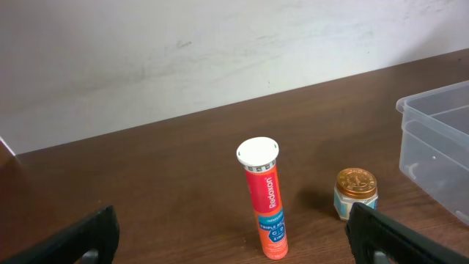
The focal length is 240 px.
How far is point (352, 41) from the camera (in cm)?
58.2
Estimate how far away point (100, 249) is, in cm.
8.3
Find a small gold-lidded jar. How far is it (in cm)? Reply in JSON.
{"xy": [355, 189], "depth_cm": 23.9}
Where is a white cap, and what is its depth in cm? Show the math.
Position in the image: (258, 150)
Opposite edges: (237, 151), (278, 151)
Size in the image = 278 - 237 = 41 px
Actual size ≈ 3.2 cm
Distance = focal length × actual size / size in the image = 240 × 3.2 / 41 = 18.7 cm
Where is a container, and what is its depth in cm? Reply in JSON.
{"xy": [434, 163], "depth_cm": 25.4}
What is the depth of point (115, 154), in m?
0.521
